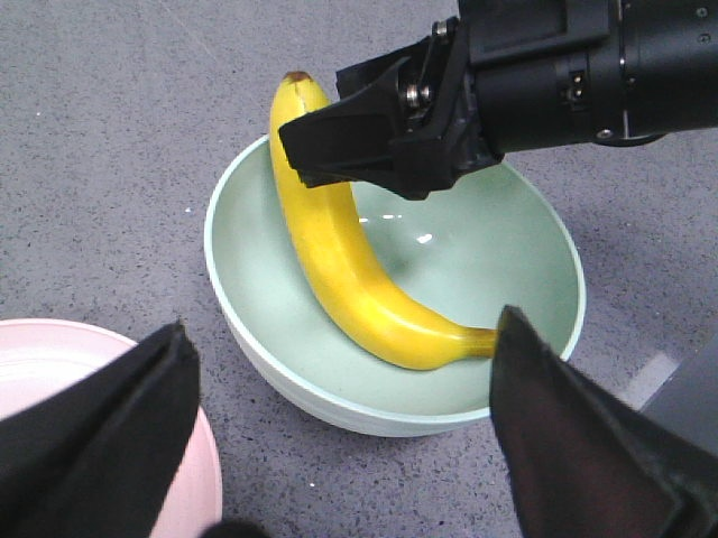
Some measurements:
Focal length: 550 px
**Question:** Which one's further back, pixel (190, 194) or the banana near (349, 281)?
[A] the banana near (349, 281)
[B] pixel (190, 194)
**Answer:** B

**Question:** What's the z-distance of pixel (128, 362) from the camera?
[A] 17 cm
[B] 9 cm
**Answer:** B

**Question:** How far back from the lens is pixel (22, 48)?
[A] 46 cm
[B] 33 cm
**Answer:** A

